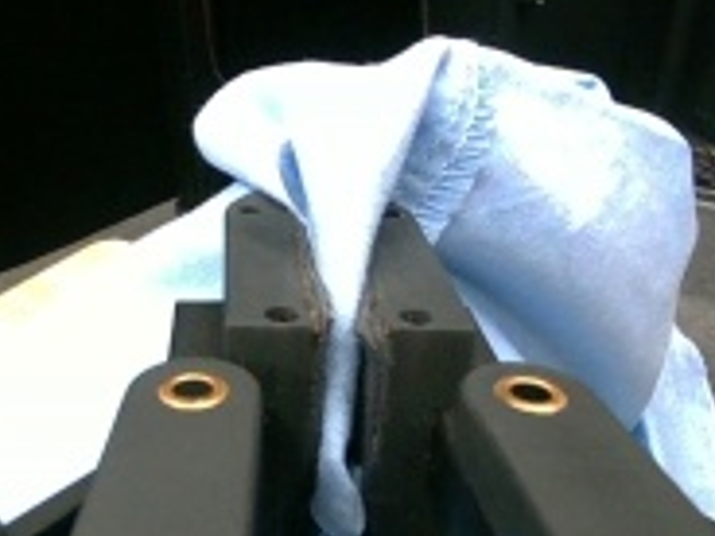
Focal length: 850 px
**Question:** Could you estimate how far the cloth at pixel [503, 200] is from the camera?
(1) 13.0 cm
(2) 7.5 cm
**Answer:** (1) 13.0 cm

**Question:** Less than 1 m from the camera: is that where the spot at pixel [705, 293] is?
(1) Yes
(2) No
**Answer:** (2) No

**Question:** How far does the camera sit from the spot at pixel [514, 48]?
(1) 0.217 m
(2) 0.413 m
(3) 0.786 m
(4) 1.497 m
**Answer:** (4) 1.497 m

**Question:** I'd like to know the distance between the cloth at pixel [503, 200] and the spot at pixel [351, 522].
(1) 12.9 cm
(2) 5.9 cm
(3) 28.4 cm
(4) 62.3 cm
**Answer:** (2) 5.9 cm

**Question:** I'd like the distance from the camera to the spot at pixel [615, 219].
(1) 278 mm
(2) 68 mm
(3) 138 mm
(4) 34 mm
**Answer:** (3) 138 mm

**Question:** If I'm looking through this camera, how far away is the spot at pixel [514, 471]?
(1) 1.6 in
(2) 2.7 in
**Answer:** (2) 2.7 in

